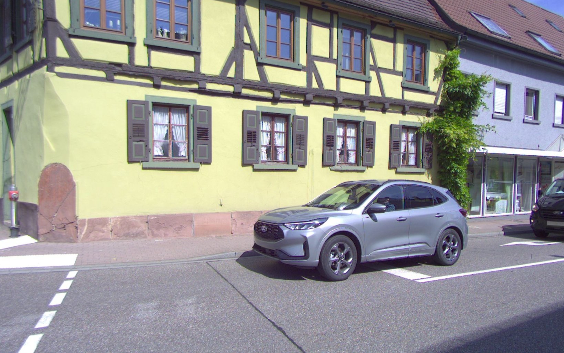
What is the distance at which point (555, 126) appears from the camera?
16.9 meters

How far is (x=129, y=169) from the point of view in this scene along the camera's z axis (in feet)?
25.7

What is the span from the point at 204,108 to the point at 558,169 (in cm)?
1877

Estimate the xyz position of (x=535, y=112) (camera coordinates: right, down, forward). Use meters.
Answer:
(11.45, -2.76, 15.95)

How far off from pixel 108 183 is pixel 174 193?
1513 millimetres

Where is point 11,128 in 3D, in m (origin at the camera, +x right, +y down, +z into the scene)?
(-7.60, -1.29, 9.25)

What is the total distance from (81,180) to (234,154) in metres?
3.66

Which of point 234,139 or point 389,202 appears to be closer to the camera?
point 389,202

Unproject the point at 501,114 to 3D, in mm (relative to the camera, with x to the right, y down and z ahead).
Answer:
(8972, -2434, 14430)

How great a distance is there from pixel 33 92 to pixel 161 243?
4.26 meters

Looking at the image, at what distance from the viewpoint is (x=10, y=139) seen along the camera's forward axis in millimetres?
9267

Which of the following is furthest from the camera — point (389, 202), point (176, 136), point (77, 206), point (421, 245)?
point (176, 136)

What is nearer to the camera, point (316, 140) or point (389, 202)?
point (389, 202)

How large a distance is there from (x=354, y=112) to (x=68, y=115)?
7.94 meters

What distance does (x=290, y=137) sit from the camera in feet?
32.5

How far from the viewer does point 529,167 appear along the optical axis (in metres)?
16.6

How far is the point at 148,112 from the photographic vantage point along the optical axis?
26.2ft

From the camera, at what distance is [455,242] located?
274 inches

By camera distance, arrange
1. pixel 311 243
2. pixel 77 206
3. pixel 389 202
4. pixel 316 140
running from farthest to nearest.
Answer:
pixel 316 140 → pixel 77 206 → pixel 389 202 → pixel 311 243

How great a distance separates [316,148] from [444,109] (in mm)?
5409

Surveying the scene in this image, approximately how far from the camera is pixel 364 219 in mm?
5698

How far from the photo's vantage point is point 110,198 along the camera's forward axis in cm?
764

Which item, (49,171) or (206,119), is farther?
(206,119)
